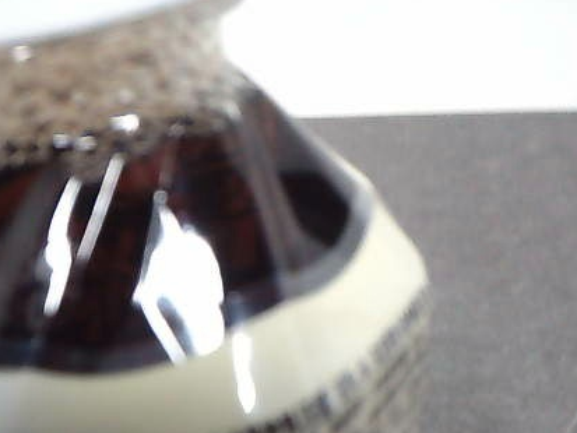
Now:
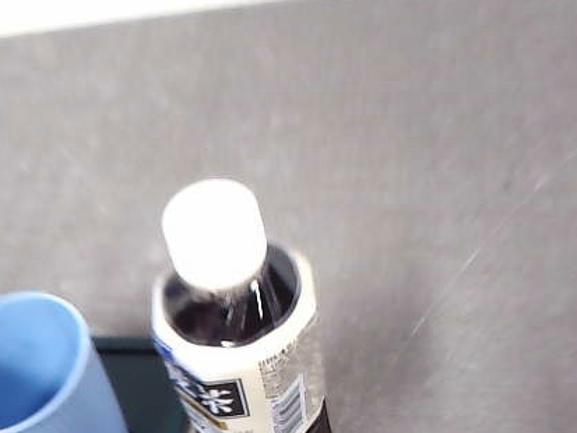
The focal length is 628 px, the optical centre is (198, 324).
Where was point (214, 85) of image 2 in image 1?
hidden
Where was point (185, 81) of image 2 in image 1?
hidden
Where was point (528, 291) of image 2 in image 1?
out of view
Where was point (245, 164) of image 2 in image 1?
hidden
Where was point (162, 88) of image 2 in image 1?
hidden
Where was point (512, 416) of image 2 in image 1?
out of view
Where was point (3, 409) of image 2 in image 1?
out of view
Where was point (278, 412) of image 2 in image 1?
out of view
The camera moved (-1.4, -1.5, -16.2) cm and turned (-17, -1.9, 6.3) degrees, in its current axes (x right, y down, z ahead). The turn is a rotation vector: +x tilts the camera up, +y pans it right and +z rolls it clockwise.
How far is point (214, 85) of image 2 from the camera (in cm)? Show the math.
Same point in image 1: hidden, so can't triangulate
Depth ≈ 58.1 cm
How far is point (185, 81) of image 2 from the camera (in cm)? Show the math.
Same point in image 1: hidden, so can't triangulate
Depth ≈ 59.5 cm
